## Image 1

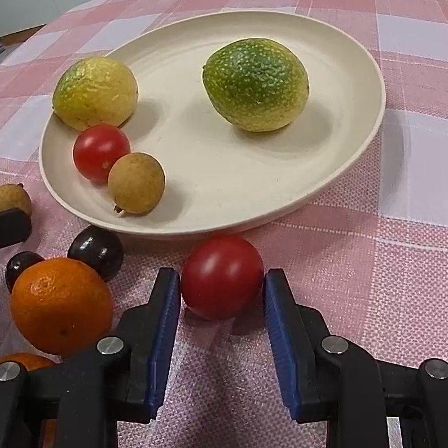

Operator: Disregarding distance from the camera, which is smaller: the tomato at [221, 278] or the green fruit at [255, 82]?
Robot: tomato
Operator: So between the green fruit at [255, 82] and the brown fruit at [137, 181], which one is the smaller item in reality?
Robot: brown fruit
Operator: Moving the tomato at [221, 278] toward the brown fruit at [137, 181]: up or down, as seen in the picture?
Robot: up
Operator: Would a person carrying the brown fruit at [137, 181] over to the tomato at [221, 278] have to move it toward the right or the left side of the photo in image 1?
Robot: right
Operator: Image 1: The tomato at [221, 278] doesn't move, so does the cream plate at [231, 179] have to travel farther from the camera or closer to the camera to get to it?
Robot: closer
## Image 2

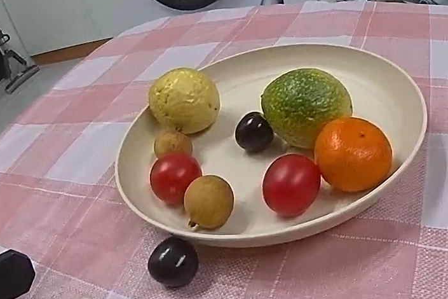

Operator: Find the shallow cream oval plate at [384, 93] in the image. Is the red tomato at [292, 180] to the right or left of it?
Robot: left
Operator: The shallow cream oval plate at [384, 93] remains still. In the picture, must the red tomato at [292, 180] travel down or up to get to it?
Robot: up
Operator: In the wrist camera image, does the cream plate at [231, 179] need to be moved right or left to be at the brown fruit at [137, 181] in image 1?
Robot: left
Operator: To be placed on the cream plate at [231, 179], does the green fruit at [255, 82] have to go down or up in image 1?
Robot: down
